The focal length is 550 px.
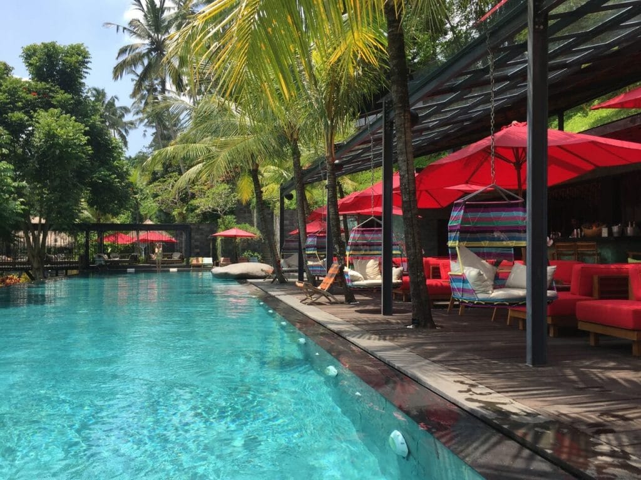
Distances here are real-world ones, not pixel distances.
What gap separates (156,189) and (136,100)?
8.30 m

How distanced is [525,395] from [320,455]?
53.8 inches

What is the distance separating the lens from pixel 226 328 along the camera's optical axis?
815 cm

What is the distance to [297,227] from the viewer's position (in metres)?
31.0

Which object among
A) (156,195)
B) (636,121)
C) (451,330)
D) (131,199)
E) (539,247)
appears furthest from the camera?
(156,195)

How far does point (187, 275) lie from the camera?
2303cm

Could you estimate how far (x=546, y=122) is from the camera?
14.4 ft

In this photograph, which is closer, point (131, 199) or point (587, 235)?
point (587, 235)

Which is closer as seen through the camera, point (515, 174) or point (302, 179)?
point (515, 174)

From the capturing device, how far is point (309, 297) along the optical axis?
34.2 ft

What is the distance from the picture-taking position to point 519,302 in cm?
551

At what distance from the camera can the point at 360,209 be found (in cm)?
1236

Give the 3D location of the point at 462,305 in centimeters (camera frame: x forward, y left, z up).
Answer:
(745, -191, -88)

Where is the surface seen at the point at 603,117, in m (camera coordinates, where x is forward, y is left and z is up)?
(16.78, -8.59, 3.72)

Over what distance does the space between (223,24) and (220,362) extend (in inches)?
134

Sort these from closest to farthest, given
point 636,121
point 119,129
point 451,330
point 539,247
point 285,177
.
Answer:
point 539,247 < point 451,330 < point 636,121 < point 285,177 < point 119,129

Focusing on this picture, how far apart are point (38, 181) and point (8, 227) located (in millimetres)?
2608

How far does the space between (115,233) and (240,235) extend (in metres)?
8.44

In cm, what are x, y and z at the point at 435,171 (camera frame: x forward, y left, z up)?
(795, -166, 99)

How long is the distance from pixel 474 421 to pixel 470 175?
6.04m

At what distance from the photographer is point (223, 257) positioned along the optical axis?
27.8 metres

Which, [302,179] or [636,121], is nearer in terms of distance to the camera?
[636,121]

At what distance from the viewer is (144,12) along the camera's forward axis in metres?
32.8
